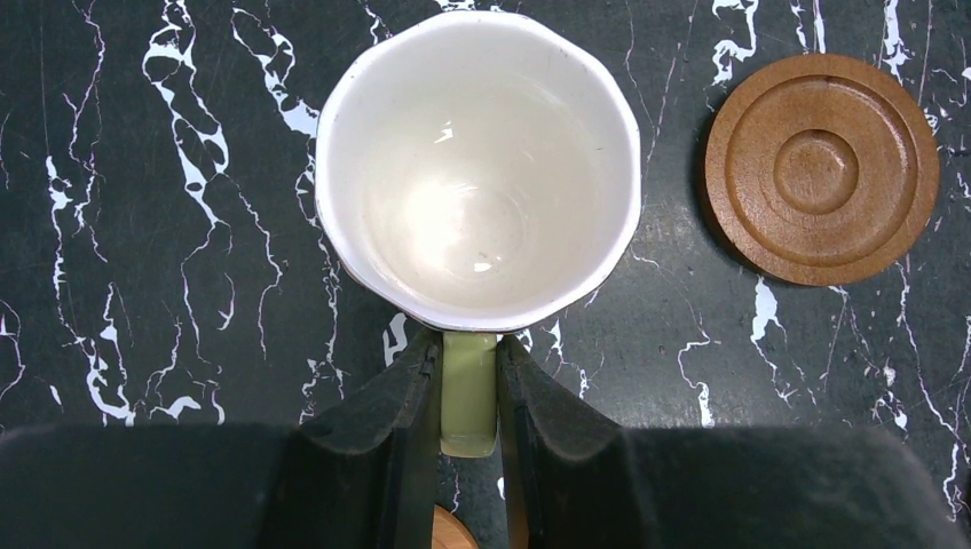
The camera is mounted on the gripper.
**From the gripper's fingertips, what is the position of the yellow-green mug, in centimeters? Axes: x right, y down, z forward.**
(0.3, -5.9, -0.4)

